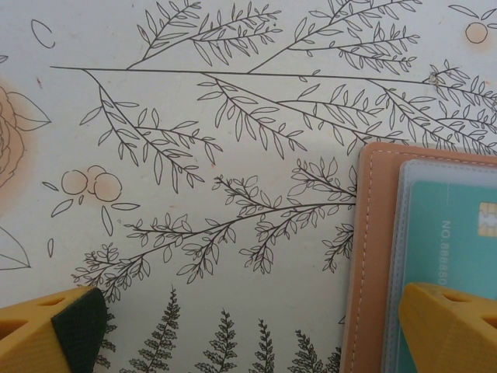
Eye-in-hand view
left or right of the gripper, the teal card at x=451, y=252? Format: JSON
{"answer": "right"}

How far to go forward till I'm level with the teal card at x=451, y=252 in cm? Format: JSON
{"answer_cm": 1.1}

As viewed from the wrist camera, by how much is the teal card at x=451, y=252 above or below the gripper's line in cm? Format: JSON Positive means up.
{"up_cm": 1.0}

